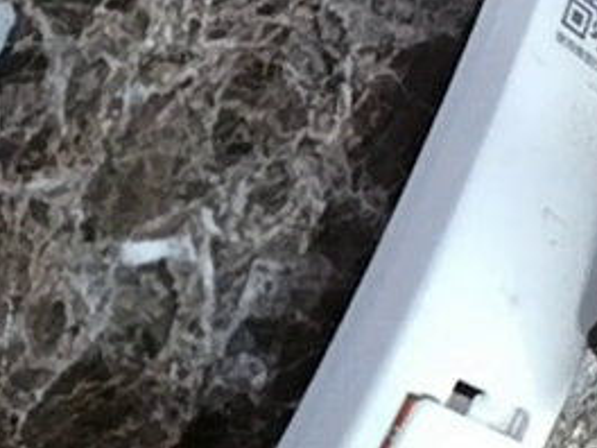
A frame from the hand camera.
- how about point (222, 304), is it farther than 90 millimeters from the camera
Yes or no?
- Yes
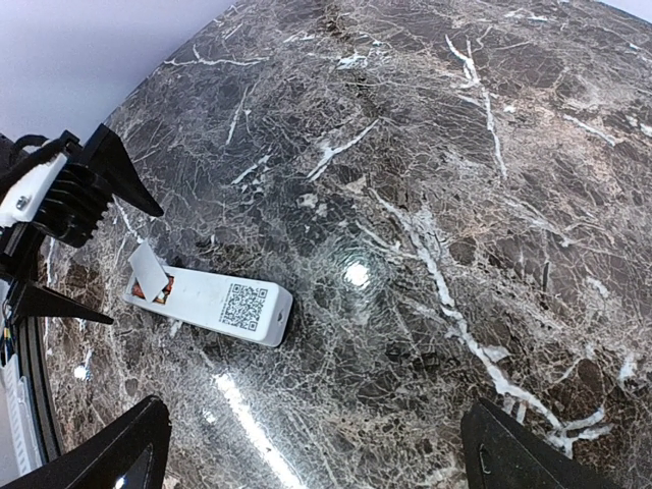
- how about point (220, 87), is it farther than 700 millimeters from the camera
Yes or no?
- No
